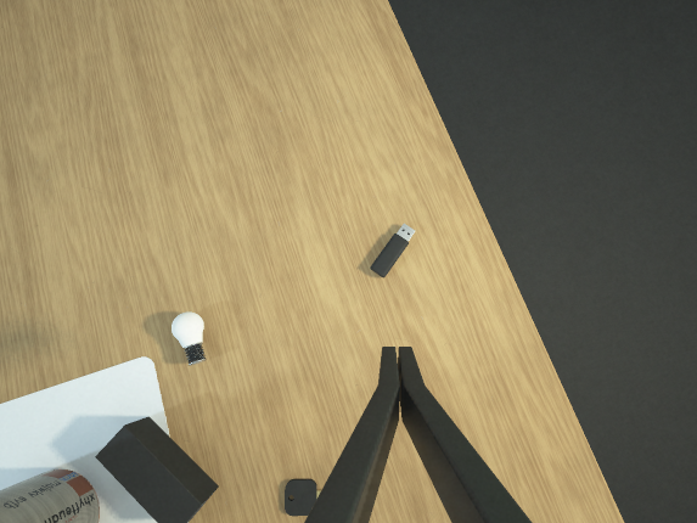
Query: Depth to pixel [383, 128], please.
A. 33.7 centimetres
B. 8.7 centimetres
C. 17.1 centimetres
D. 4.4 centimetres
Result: A. 33.7 centimetres
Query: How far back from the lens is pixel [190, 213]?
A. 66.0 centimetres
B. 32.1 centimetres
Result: B. 32.1 centimetres
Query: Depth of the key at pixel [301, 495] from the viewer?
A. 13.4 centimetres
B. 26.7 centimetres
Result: B. 26.7 centimetres
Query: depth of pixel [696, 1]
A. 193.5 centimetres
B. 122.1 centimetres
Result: B. 122.1 centimetres
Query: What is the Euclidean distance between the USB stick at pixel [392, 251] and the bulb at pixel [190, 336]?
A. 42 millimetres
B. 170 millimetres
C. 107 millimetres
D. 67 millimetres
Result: B. 170 millimetres
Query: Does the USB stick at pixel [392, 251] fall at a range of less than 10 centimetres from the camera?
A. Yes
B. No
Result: B. No
